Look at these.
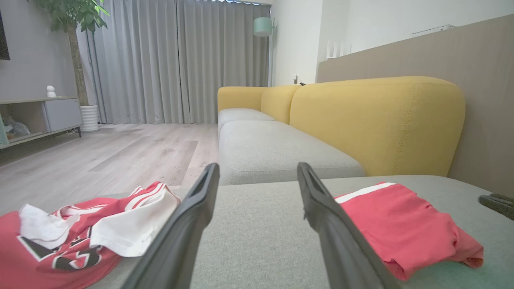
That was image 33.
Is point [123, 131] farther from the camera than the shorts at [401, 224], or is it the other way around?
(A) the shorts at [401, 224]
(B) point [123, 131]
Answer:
B
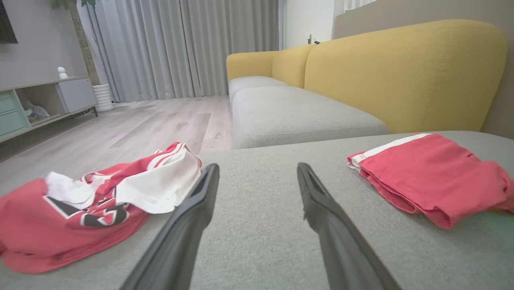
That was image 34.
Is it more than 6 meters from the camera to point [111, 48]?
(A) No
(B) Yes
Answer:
A
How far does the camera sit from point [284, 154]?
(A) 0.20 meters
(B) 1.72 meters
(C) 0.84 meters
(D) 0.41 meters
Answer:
D
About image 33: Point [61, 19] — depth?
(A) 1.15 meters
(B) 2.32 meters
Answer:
B
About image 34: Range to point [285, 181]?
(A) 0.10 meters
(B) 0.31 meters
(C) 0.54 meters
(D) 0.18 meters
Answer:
B
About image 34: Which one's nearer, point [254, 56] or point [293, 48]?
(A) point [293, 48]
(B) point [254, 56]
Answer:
A
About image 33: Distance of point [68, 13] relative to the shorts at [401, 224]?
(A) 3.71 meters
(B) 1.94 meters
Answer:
A
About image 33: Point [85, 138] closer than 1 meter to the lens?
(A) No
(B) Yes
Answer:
A
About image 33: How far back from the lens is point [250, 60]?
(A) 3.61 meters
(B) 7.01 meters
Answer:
A
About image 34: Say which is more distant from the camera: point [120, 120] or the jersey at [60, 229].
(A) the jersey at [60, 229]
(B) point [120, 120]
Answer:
B
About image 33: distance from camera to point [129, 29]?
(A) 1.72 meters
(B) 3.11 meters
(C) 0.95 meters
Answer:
B
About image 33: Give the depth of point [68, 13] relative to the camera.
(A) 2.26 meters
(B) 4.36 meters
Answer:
A
